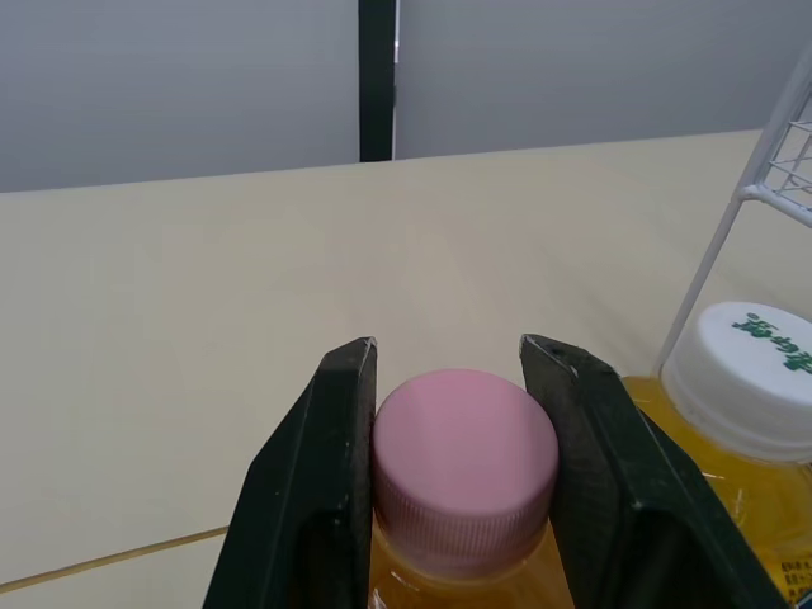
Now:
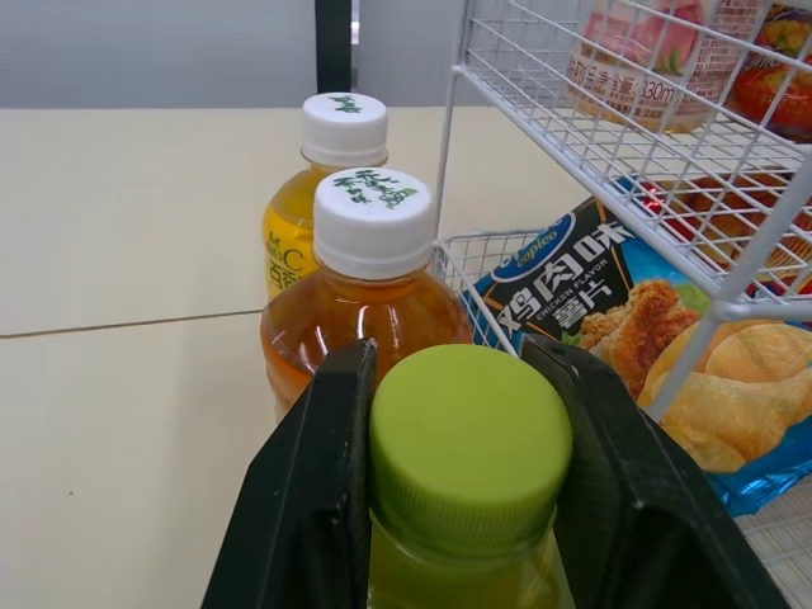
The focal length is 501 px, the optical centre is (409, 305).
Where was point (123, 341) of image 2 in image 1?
hidden
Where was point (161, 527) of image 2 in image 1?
out of view
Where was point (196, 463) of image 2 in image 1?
out of view
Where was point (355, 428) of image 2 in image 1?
on the gripper
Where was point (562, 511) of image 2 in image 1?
on the gripper
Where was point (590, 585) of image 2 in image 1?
on the gripper
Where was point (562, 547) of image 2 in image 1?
on the gripper
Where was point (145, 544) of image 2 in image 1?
out of view
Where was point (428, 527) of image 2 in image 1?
on the gripper
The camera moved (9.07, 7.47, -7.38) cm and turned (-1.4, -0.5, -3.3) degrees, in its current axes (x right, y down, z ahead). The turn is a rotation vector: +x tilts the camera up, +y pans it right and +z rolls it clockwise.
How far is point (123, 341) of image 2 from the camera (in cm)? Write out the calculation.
In image 1: hidden, so can't triangulate
Depth ≈ 29.3 cm
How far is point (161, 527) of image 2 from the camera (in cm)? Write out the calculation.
In image 1: out of view, so can't triangulate
Depth ≈ 21.5 cm
